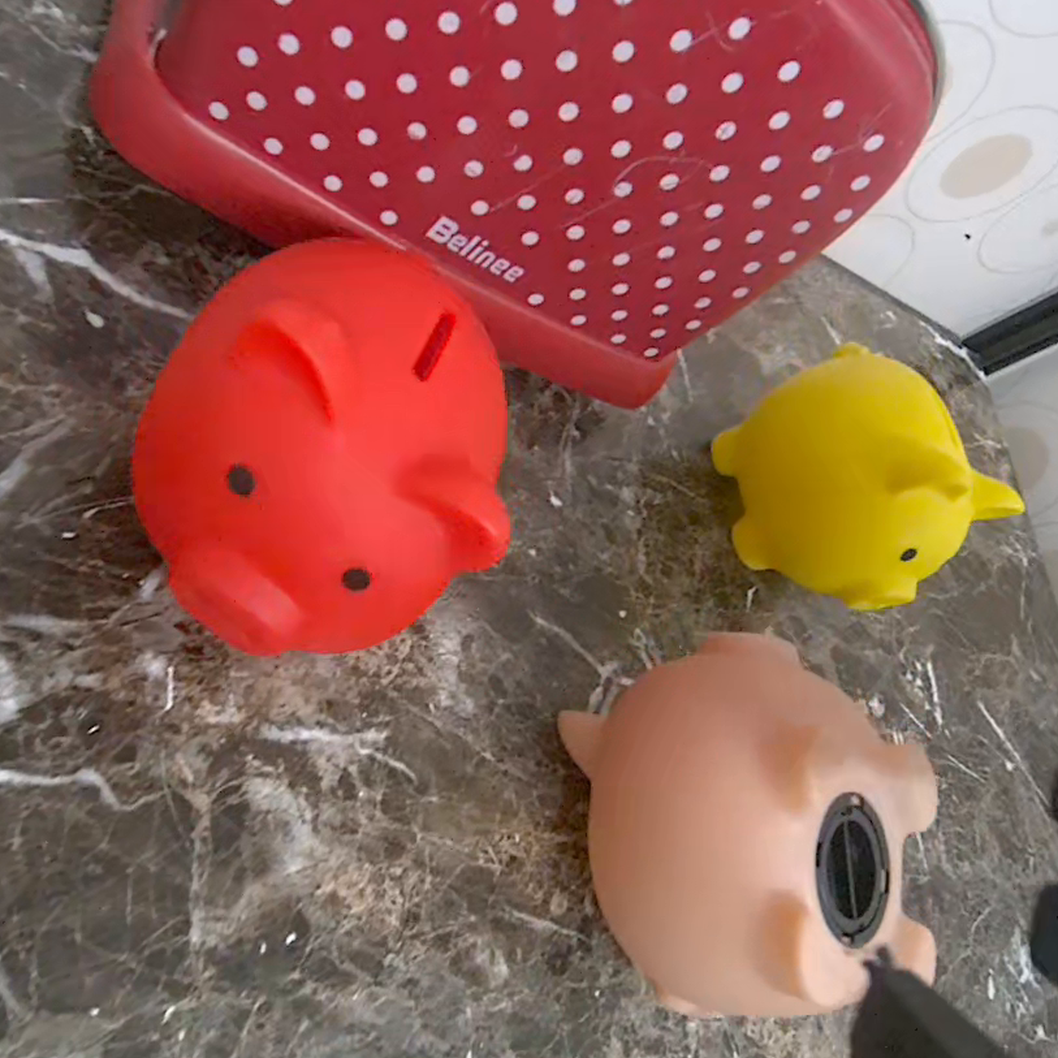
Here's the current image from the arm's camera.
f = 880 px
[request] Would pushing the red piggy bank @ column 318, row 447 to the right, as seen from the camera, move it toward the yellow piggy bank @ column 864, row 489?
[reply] yes
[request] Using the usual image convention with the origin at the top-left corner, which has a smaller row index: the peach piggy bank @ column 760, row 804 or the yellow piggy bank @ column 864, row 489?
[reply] the yellow piggy bank
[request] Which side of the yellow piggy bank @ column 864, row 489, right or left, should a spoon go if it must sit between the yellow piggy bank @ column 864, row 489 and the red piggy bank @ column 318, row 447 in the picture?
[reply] left
